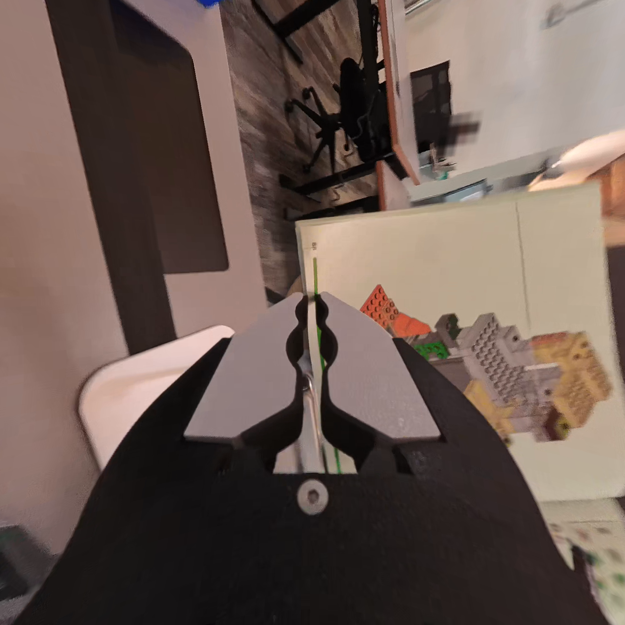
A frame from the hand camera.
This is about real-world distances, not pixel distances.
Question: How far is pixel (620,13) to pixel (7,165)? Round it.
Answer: about 523 cm

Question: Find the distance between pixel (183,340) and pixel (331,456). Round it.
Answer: about 19 cm

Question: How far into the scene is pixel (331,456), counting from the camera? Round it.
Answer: about 17 cm

